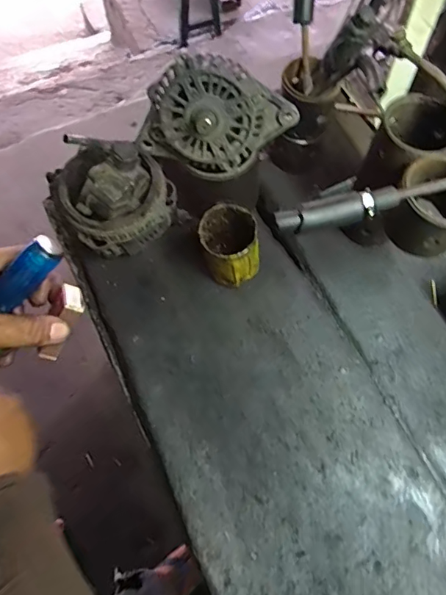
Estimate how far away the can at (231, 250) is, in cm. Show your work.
Edge pixels: (228, 203), (228, 287)
Actual span ~ 11.5 cm
Apparent span = 287 - 203 = 84 px
Focal length ~ 470 px
Distance = focal length * actual span / apparent span = 470 * 11.5 / 84 = 64.3 cm
